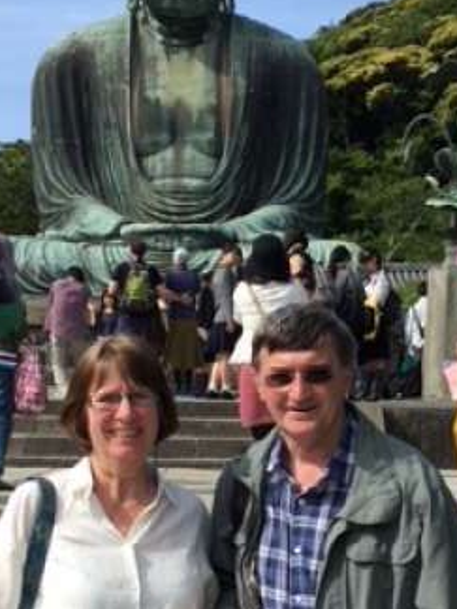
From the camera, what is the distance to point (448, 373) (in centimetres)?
609

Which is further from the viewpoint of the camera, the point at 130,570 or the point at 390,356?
the point at 390,356

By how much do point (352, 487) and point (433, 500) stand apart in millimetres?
134

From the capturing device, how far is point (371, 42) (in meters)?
47.2

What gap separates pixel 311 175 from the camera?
15.6 meters

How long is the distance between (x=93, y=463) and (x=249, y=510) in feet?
0.88

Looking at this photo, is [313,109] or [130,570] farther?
[313,109]

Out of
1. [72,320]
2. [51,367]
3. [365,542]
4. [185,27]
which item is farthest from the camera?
[185,27]

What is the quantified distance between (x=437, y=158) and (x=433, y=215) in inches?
710

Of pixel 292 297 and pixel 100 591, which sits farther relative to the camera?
pixel 292 297

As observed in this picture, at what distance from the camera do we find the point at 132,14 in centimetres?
1589

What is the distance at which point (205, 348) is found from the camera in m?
11.8

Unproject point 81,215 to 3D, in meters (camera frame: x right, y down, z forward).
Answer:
(-1.66, -1.00, 14.89)

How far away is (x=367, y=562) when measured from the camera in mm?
1961

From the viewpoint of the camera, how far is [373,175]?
3657cm

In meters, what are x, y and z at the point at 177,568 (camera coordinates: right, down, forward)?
(-0.08, 0.43, 2.06)

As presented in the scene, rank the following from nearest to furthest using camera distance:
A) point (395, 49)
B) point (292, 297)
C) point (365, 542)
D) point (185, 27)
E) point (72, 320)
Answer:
point (365, 542)
point (292, 297)
point (72, 320)
point (185, 27)
point (395, 49)

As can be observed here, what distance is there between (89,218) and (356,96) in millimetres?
28174

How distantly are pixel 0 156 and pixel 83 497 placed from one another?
37652mm

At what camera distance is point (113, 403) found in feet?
6.81

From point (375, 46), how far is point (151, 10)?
32.0 m

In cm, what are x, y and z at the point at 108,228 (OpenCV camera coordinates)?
(-133, -83, 1452)

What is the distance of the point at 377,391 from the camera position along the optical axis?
1242cm
